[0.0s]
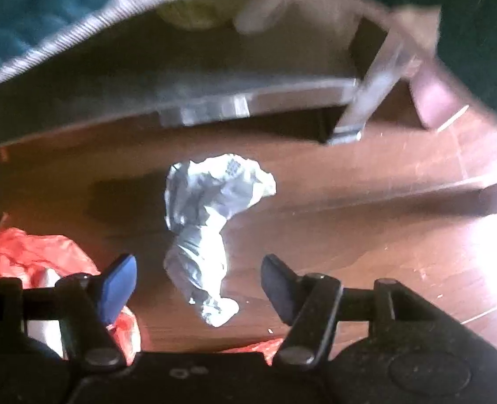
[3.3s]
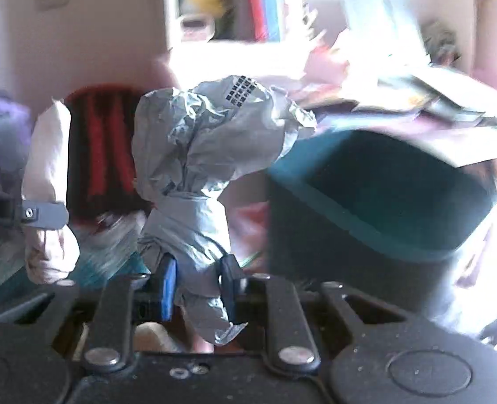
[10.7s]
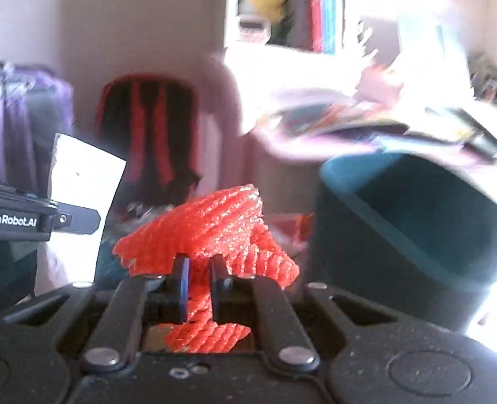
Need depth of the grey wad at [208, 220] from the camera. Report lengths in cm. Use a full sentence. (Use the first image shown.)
The distance between the lens and the grey wad at [208, 220] is 25.5cm.
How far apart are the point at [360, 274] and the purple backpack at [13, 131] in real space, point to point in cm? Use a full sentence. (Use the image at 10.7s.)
Taking depth into account, the point at [360, 274] and the purple backpack at [13, 131] are 71.8cm apart.
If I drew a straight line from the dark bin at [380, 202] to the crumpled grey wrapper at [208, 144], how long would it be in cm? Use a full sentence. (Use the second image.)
A string stretched from the dark bin at [380, 202] to the crumpled grey wrapper at [208, 144] would measure 36.8cm.
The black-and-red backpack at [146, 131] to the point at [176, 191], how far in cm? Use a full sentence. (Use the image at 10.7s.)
The black-and-red backpack at [146, 131] and the point at [176, 191] are 17.4cm apart.
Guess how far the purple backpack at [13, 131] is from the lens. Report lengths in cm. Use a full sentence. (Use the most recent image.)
From where the picture was taken, the purple backpack at [13, 131] is about 57.8cm away.
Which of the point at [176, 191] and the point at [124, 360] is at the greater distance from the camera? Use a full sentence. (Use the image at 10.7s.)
Of the point at [176, 191] and the point at [124, 360], the one with the larger depth is the point at [176, 191].
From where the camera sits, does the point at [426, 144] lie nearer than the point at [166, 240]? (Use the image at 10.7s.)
No
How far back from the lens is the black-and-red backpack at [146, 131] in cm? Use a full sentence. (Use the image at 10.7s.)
The range from the camera to the black-and-red backpack at [146, 131] is 79.4cm.
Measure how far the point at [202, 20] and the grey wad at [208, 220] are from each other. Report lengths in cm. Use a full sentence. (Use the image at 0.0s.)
From the point at [202, 20] to the grey wad at [208, 220] it is 14.9cm.
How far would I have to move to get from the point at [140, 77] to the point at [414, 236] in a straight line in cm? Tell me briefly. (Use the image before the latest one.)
The point at [140, 77] and the point at [414, 236] are 75.1cm apart.
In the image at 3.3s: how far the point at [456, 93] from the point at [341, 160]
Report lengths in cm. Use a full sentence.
From the point at [456, 93] to the point at [341, 160] it is 38.4cm.
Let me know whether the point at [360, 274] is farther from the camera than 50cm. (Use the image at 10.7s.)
No
